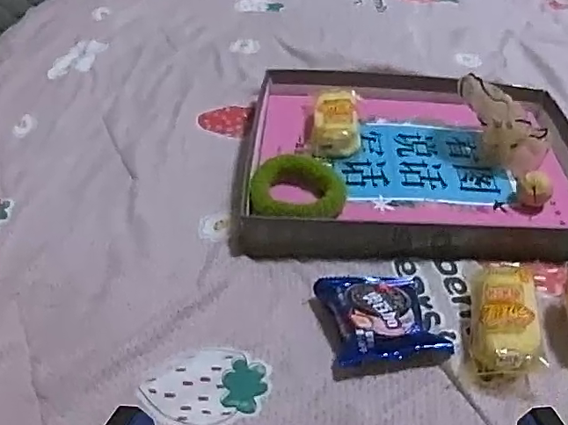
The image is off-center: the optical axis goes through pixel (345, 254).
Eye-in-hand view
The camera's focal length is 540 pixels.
how far is the yellow wrapped cake from the camera along each axis (x right, y down, z forward)? give three numbers in mm.
Answer: (100, 33, 322)
Provide the 3D position vector of the dark blue Oreo cookie packet in the camera's frame, axes x right, y down, z forward, in mm.
Answer: (24, 33, 326)
